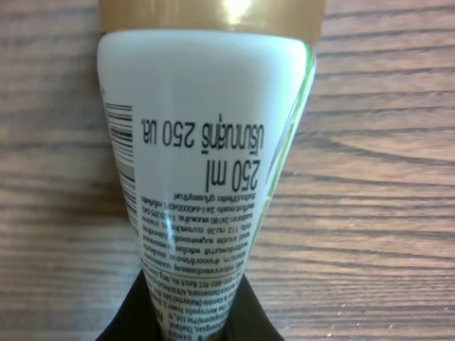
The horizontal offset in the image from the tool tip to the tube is 0.5 cm to the right.
